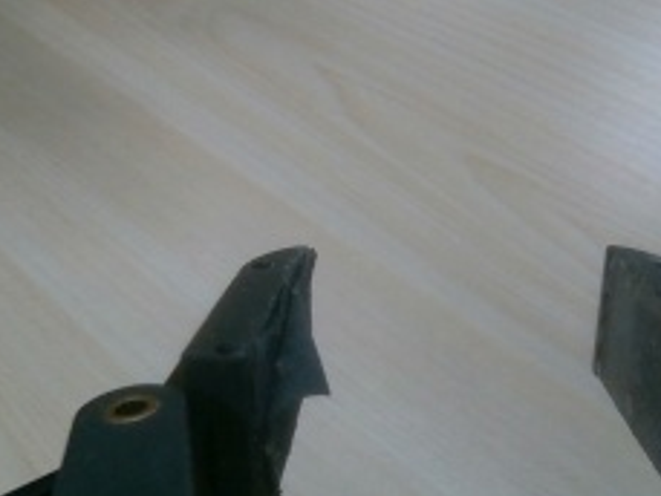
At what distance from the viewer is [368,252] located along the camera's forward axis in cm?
22.9

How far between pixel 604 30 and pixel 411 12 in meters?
0.098

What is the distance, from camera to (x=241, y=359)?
2.77 inches

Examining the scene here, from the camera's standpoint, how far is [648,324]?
0.274ft

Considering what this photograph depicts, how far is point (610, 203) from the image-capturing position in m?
0.236

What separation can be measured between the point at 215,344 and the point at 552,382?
14.9 cm

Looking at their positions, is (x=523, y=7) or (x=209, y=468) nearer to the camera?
(x=209, y=468)

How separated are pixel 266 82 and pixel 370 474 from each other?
0.596 ft

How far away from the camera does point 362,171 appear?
0.829 feet

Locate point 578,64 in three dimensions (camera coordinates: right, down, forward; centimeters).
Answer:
(11.8, -8.7, 28.7)

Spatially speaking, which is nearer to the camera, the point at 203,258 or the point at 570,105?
the point at 203,258

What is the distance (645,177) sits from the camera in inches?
9.55

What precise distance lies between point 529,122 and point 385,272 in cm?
10.1

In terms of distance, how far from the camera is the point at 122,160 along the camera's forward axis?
264mm

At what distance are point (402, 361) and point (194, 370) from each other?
13.8 centimetres

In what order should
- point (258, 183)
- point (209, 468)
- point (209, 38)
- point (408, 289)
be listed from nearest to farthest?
point (209, 468) < point (408, 289) < point (258, 183) < point (209, 38)

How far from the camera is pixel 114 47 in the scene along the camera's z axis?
30.9cm

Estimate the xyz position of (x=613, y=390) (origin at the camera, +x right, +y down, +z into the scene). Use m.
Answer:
(0.046, 0.023, 0.097)

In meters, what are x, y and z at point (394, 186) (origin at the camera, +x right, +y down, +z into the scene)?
(0.026, -0.025, 0.247)

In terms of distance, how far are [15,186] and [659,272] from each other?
24.3 cm

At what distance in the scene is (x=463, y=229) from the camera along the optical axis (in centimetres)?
23.2

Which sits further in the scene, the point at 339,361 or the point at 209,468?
the point at 339,361

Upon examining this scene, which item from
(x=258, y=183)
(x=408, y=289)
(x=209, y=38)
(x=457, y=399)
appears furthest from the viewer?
(x=209, y=38)
